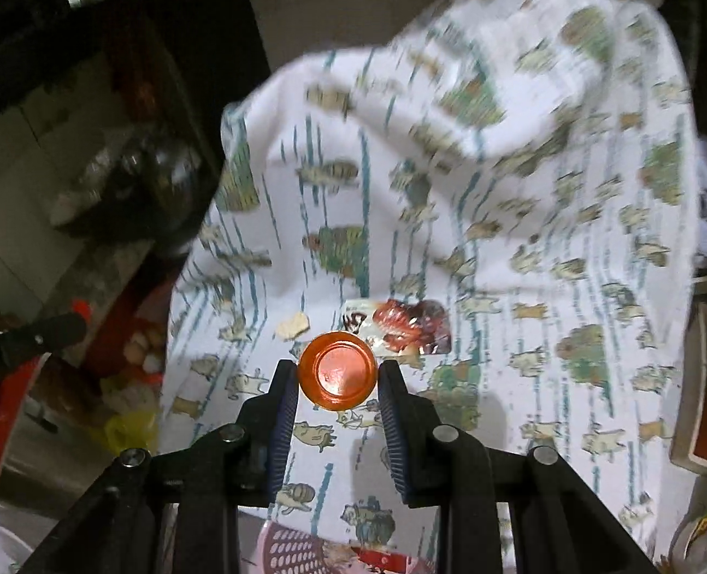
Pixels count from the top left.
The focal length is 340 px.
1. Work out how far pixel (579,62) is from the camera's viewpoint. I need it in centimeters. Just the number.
19.7
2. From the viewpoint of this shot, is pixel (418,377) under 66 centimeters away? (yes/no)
Yes
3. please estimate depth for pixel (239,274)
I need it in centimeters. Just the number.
37.8
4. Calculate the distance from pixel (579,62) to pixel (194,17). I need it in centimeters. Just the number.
56.6
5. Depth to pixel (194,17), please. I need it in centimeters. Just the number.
38.1
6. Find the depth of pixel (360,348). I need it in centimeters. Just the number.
12.9
